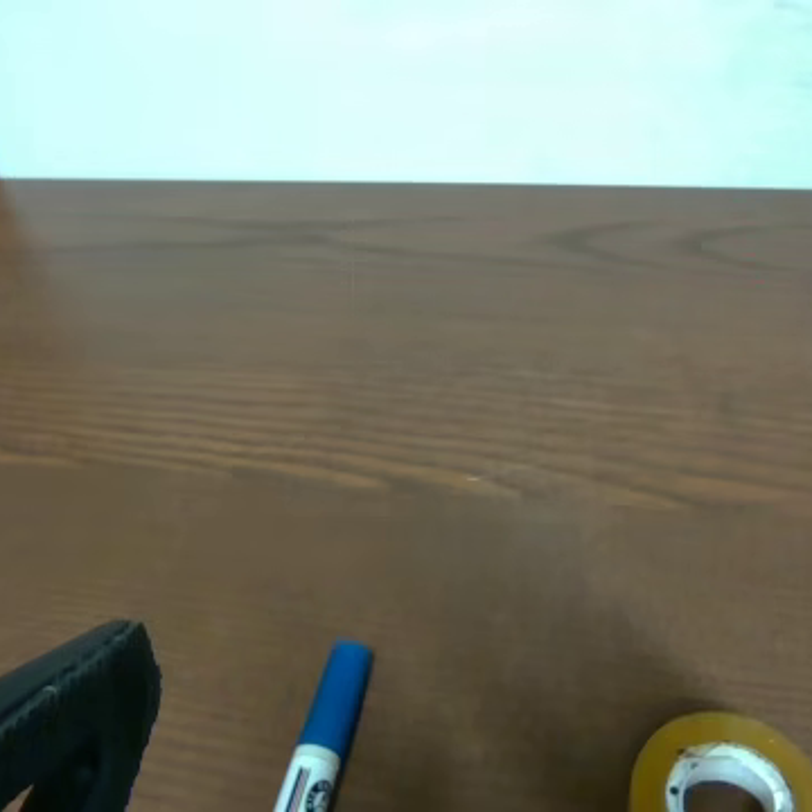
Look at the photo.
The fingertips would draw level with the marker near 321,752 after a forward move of 85 mm.
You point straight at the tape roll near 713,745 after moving 68 mm right and 115 mm down.
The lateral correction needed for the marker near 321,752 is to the left.
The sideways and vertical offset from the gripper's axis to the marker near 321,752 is 52 mm left and 123 mm down.
